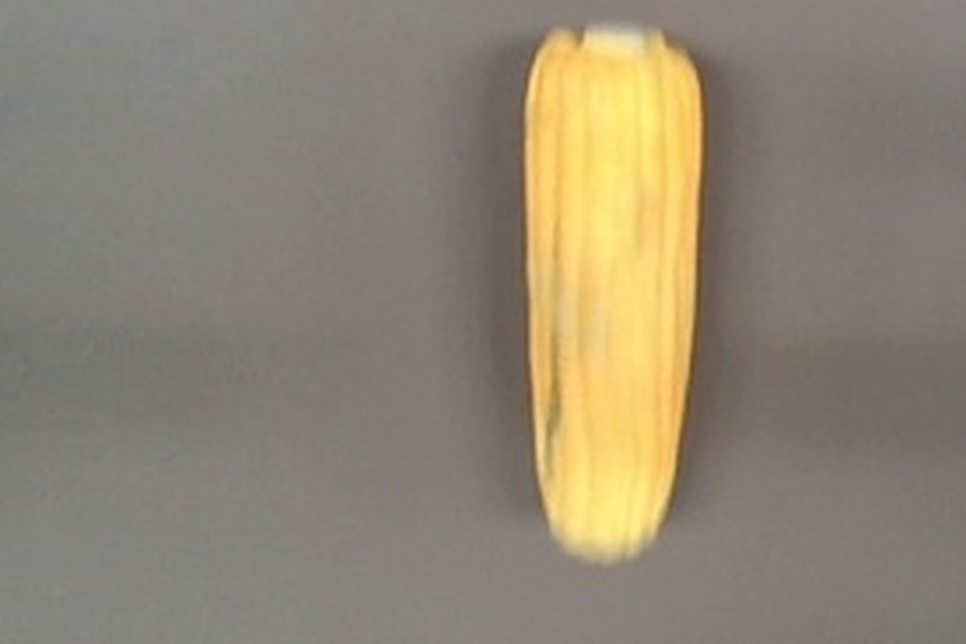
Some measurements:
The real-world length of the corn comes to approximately 159 mm.
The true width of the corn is 49 mm.
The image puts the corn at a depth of 378 mm.
